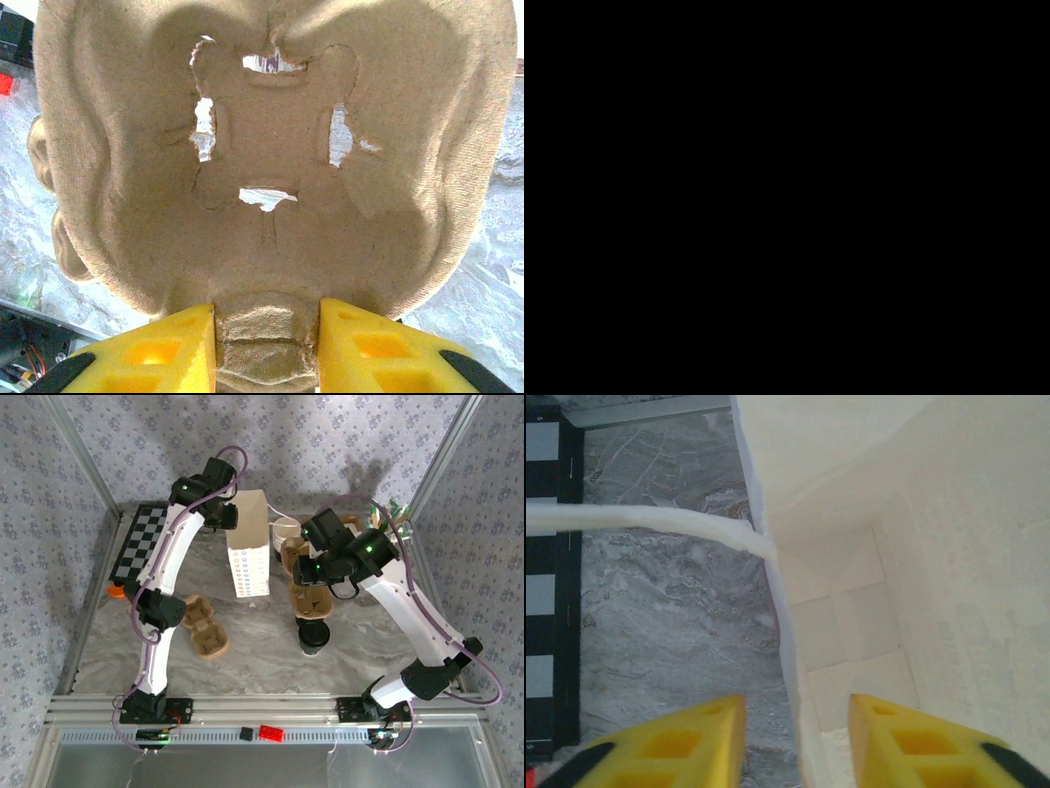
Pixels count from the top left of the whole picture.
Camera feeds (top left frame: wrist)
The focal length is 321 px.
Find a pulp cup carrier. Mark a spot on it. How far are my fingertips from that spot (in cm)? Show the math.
Where the fingertips would meet: pixel (267, 318), depth ≈ 9.3 cm
Pulp cup carrier: pixel (262, 147), depth ≈ 11.2 cm
Ahead = object depth - fingertip depth = 11.2 - 9.3 = 1.9 cm
Right of the fingertips ≈ -0.1 cm
Down from the fingertips ≈ -5.3 cm
Distance = √(ahead² + right² + down²) = √(1.9² + (-0.1)² + (-5.3)²) = 5.6 cm
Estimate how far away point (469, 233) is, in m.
0.079
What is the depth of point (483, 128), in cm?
7.0
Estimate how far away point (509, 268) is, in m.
0.334
